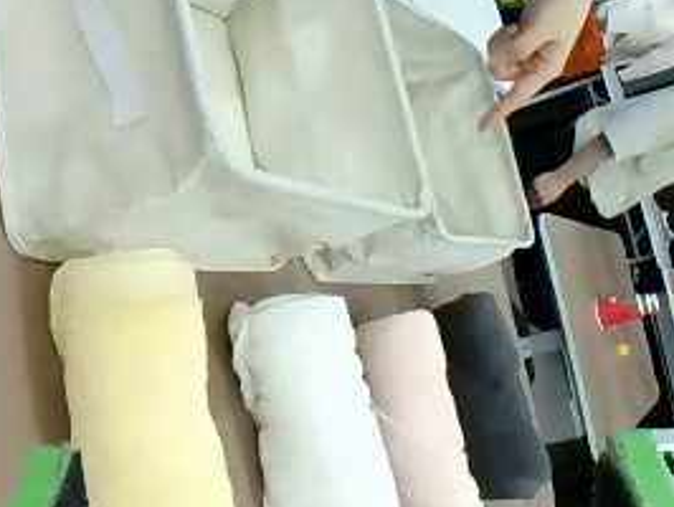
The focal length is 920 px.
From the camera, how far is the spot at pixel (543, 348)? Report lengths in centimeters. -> 216.9
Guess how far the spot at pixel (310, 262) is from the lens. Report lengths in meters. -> 0.741
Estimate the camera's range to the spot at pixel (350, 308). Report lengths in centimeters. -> 79.7
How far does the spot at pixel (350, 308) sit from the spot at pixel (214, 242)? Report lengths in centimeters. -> 27.6
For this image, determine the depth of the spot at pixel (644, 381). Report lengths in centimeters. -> 267.9
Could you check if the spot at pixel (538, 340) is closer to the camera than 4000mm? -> Yes.
